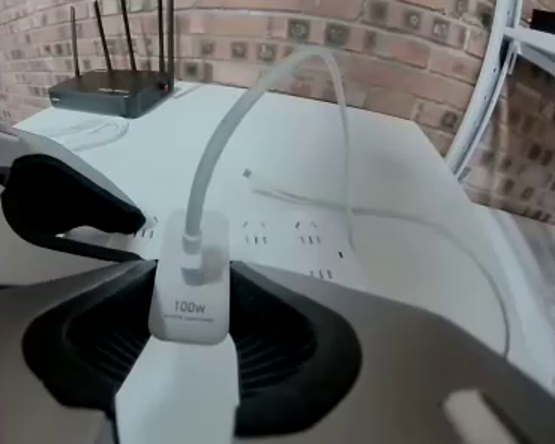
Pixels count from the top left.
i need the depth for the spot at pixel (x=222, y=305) Maybe 0.094 m.
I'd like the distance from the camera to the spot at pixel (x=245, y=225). 0.186 m, roughly.
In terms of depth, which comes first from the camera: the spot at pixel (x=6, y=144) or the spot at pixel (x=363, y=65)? The spot at pixel (x=6, y=144) is the nearer one.
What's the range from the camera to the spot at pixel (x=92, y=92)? It's about 0.257 m away.
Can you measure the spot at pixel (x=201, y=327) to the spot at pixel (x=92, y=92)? The distance is about 0.423 m.
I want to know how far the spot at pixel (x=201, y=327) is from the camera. It's about 0.089 m away.
